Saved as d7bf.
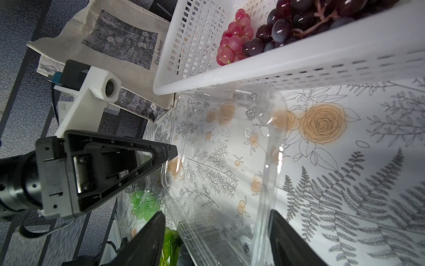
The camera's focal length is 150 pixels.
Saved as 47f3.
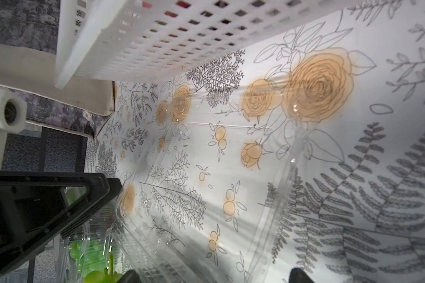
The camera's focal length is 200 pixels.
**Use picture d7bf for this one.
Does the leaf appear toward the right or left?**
right

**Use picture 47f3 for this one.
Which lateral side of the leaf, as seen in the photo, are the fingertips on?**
left

